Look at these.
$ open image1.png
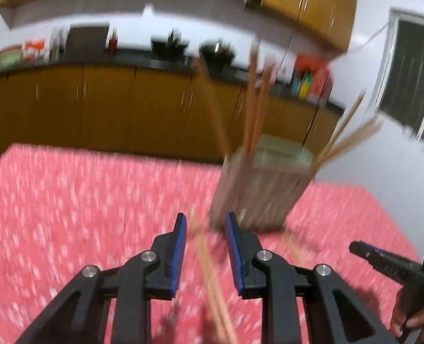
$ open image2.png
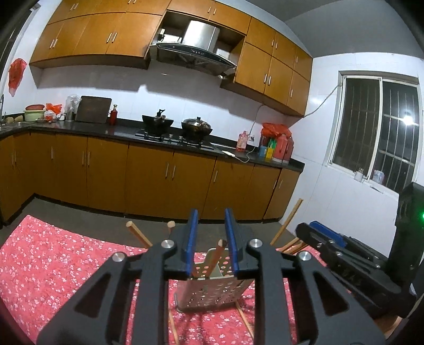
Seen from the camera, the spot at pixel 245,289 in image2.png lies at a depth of 25.3 centimeters.
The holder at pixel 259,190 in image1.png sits 26.0 centimeters from the camera.
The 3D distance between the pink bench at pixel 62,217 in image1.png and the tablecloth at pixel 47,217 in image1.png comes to 2.9 centimeters.
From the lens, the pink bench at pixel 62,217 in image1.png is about 23.4 centimeters away.
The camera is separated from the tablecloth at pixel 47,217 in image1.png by 22.0 centimeters.
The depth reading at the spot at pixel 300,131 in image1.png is 167.8 centimeters.
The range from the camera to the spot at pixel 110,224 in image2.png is 120.1 centimeters.
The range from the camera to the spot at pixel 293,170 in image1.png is 24.8 centimeters.
